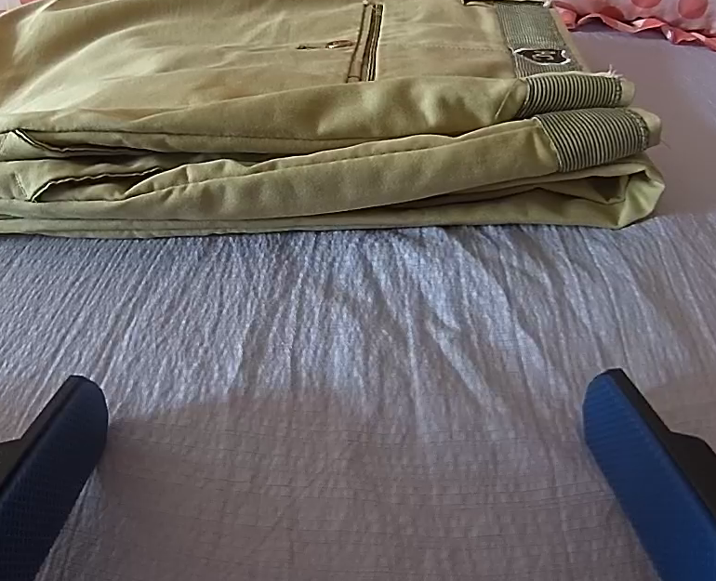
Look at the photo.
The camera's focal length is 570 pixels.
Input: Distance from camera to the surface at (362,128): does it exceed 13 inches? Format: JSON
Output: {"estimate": false}
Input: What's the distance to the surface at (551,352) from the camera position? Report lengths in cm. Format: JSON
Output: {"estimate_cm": 13.3}
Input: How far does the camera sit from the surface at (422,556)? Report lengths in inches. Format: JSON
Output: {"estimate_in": 3.8}
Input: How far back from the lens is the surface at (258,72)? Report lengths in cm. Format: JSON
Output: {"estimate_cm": 20.1}
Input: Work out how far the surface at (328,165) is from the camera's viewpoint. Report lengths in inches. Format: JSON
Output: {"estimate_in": 5.9}
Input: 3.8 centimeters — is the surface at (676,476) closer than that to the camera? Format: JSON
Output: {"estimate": false}
